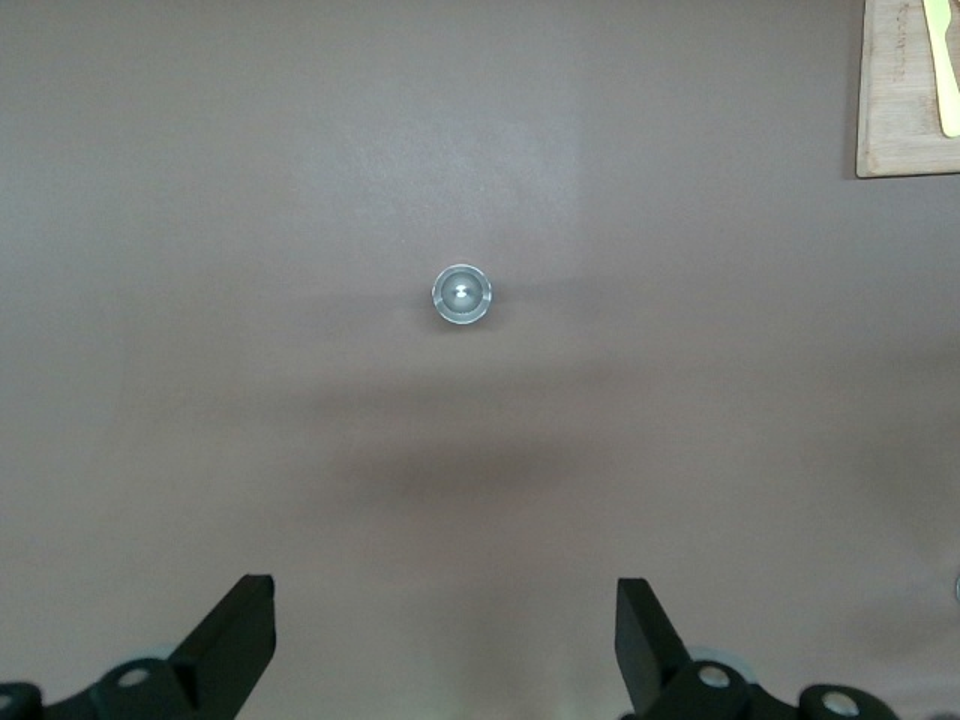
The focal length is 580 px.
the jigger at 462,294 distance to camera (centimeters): 49
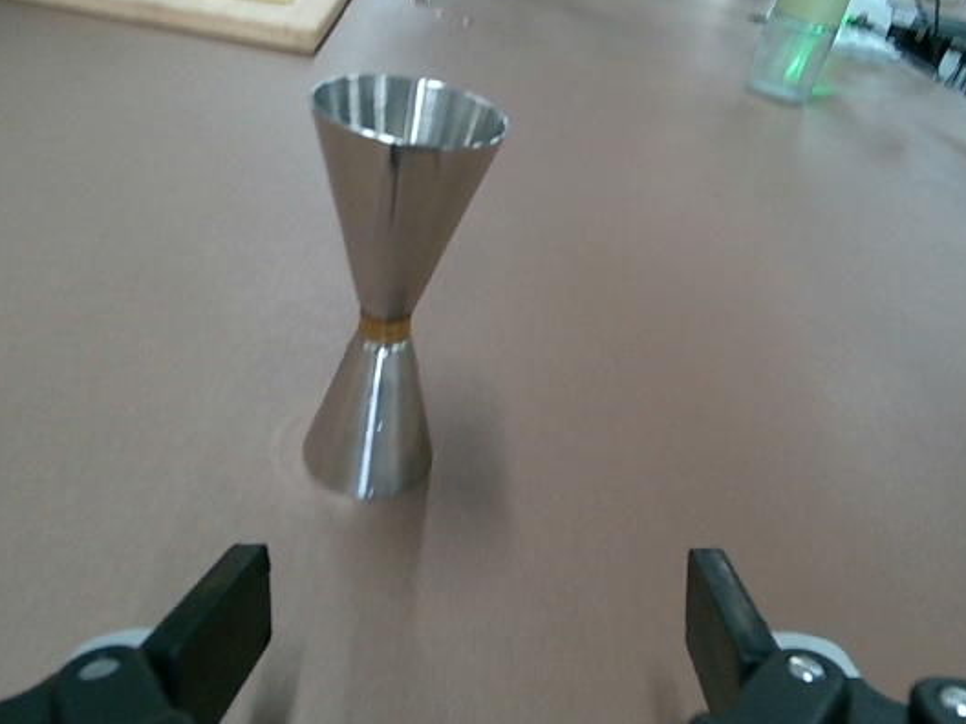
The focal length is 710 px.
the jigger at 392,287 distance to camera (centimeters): 18
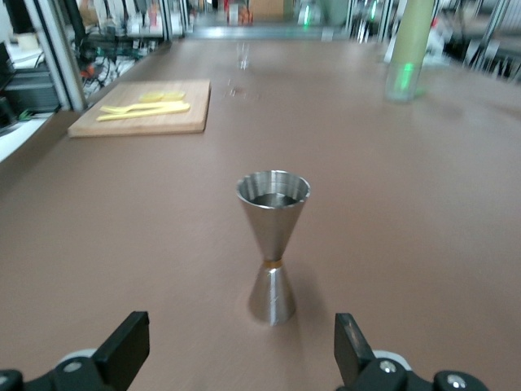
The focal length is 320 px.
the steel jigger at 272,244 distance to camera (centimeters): 22
